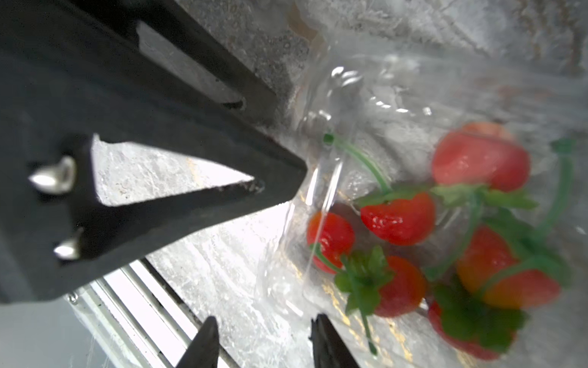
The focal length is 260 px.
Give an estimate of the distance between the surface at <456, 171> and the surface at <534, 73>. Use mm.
40 millimeters

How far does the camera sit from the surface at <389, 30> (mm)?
113 millimeters

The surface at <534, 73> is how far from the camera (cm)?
10.2 centimeters

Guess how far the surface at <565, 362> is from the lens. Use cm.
10.8 centimeters

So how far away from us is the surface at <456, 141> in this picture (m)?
0.109 meters

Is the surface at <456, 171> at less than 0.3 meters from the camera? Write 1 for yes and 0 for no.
1

